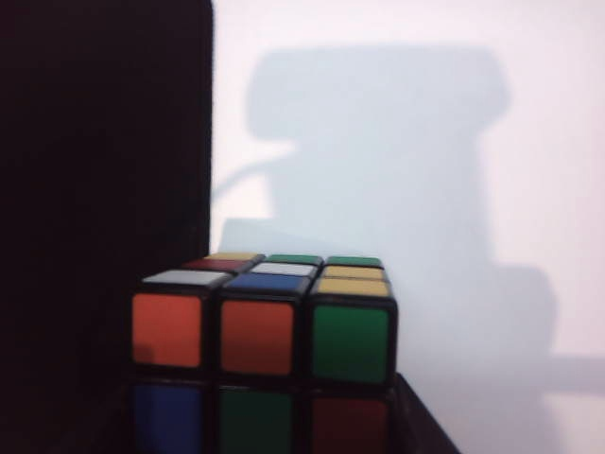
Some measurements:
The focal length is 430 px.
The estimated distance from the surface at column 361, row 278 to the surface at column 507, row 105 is 77 mm.
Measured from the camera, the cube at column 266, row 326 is 90 mm away.
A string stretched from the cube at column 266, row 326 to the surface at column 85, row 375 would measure 100 mm.
